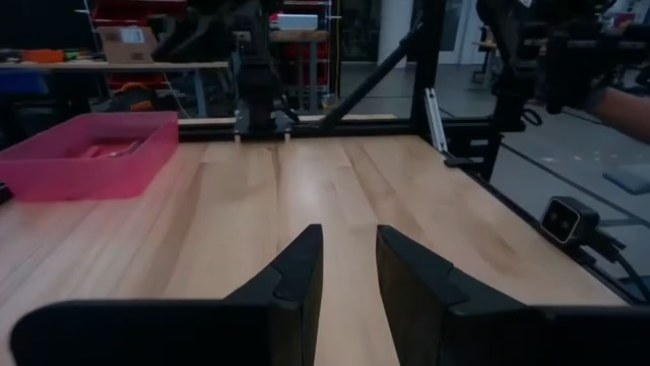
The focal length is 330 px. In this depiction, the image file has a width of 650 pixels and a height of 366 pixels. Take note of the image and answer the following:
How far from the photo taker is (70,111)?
2.40 m

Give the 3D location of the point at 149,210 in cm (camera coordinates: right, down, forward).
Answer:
(-24.6, 3.4, 45.4)

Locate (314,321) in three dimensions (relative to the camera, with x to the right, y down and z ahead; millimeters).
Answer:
(-3, 34, 82)

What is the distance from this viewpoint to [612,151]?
2.99 metres

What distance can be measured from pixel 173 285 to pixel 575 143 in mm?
3884

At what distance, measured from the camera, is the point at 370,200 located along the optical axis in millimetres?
491

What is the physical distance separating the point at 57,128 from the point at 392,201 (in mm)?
589

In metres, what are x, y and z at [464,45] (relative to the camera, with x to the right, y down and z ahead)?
(2.234, -2.291, 5.308)

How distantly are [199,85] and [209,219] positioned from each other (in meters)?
2.62

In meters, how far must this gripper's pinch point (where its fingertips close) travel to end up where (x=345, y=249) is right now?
0.28

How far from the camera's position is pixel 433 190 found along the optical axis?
0.53m

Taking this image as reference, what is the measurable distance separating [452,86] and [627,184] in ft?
14.84

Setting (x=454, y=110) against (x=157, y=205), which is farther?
(x=454, y=110)

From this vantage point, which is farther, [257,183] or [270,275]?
[257,183]

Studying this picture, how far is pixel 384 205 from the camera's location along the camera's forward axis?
0.48 m

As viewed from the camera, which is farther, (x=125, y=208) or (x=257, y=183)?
(x=257, y=183)

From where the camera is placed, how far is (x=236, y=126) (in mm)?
711

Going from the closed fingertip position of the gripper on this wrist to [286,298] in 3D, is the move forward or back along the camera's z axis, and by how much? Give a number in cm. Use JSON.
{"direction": "back", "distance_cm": 5.0}

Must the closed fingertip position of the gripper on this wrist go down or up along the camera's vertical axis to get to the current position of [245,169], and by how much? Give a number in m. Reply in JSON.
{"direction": "up", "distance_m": 0.049}

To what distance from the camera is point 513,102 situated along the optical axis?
77.4cm

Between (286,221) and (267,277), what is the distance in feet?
1.23

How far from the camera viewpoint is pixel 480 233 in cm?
42.1

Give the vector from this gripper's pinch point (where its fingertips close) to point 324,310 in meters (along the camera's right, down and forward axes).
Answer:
(-0.013, 0.097, 0.196)

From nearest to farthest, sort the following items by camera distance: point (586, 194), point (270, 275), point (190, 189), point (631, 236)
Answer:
point (270, 275), point (190, 189), point (631, 236), point (586, 194)

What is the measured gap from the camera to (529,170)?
2597mm

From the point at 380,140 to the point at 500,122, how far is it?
309mm

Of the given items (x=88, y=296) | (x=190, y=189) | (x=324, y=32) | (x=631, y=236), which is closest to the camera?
(x=88, y=296)
